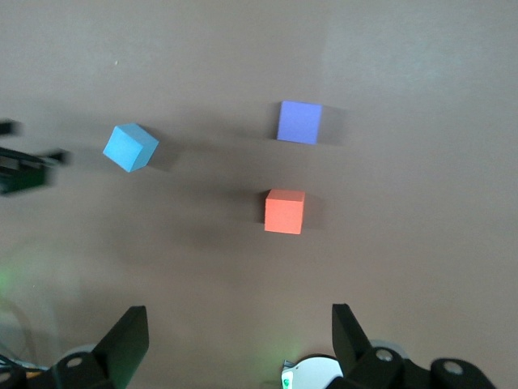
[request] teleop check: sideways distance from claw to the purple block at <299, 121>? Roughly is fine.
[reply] Looks like 7cm right.
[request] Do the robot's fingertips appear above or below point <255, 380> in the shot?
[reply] The robot's fingertips appear above point <255, 380> in the shot.
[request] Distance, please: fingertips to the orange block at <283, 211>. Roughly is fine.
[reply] approx 38cm
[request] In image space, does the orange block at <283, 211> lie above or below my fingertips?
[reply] The orange block at <283, 211> appears above the fingertips in the frame.
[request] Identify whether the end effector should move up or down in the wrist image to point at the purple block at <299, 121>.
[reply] Move up in the image.
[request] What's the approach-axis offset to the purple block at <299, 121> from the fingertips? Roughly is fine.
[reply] Roughly 34cm ahead of the tips.
